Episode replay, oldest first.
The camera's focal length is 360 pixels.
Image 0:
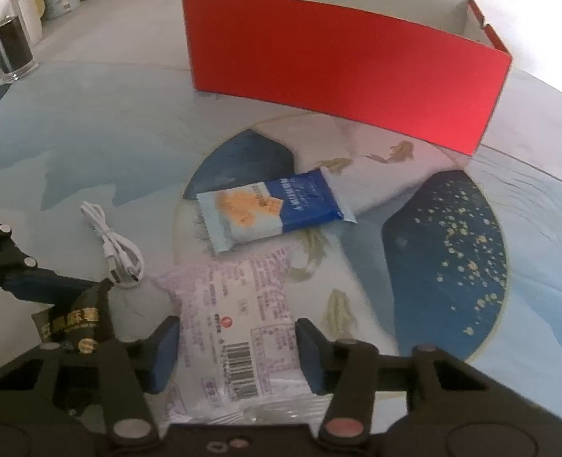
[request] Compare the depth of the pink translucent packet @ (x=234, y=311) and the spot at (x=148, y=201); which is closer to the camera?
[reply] The pink translucent packet @ (x=234, y=311) is closest.
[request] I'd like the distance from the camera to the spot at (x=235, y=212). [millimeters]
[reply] The depth is 222 millimetres.
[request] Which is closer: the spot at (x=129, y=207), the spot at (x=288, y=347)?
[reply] The spot at (x=288, y=347), I think.
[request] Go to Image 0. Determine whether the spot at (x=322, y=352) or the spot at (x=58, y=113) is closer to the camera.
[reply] The spot at (x=322, y=352) is in front.
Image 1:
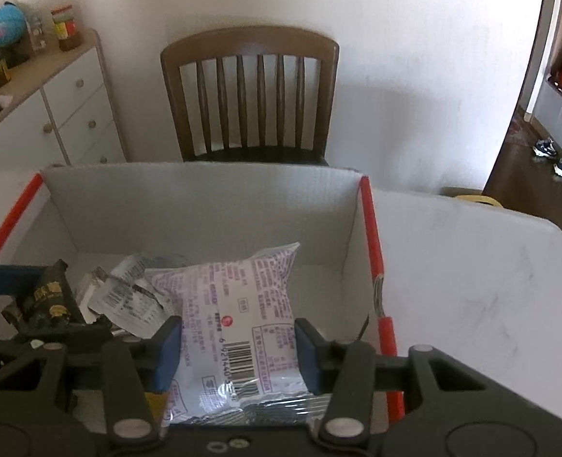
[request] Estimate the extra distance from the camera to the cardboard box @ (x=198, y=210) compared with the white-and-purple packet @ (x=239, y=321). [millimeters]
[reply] by 156 millimetres
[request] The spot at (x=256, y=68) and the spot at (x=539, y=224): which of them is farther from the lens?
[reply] It would be the spot at (x=256, y=68).
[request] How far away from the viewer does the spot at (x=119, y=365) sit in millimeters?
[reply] 72 millimetres from the camera.
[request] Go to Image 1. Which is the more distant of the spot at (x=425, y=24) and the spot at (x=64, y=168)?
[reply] The more distant is the spot at (x=425, y=24).
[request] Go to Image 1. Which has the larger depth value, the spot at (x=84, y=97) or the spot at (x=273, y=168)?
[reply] The spot at (x=84, y=97) is deeper.
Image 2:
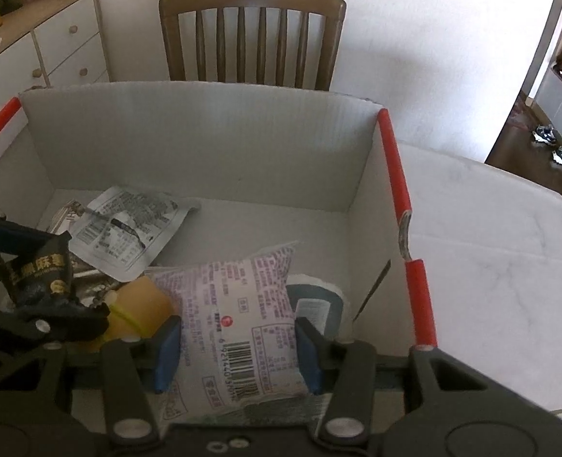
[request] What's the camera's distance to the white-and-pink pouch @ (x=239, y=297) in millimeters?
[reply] Looks like 138 millimetres.
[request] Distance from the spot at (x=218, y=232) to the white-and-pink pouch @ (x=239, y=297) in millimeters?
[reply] About 145 millimetres.
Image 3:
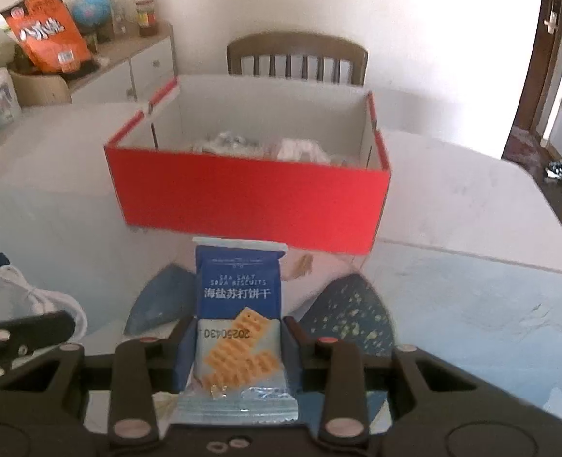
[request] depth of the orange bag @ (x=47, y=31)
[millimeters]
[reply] The depth is 596 millimetres.
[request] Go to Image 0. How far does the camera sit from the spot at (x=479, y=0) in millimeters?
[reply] Estimated at 838 millimetres.
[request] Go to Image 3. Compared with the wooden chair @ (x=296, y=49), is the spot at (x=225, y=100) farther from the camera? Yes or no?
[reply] No.
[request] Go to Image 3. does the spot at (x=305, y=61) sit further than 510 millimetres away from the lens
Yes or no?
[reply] Yes.
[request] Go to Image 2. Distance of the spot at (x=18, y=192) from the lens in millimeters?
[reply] Roughly 229 millimetres.
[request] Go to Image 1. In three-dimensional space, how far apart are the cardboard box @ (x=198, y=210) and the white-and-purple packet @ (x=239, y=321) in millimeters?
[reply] About 172 millimetres, straight-line.
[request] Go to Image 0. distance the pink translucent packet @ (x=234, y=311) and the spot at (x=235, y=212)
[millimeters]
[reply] 102 millimetres or so.
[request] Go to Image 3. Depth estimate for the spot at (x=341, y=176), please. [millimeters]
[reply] About 307 millimetres from the camera.
